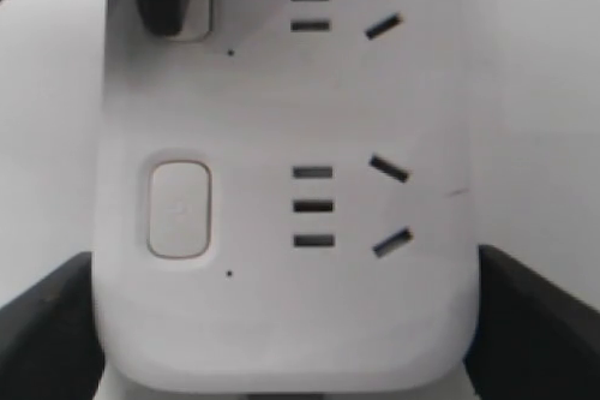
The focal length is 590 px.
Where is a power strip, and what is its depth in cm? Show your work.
Location: (282, 124)
Opposite edges: (100, 145), (468, 145)
Apparent size = 468 - 100 = 368 px
Physical size ≈ 7.0 cm
Depth = focal length * physical size / apparent size = 590 * 7.0 / 368 = 11.2 cm
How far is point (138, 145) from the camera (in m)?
0.112
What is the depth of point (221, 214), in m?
0.108
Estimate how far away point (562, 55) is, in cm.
14.6
